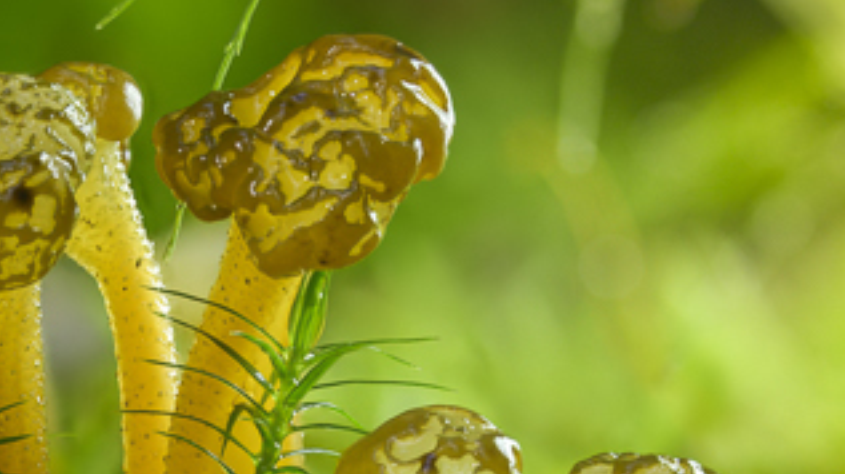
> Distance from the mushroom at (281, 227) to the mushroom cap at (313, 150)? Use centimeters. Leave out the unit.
0.5
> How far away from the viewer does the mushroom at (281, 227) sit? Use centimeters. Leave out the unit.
8.4
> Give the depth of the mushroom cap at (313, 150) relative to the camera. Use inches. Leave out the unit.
3.3
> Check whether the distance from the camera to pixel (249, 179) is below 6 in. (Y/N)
Y.
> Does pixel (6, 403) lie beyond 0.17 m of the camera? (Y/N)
N.
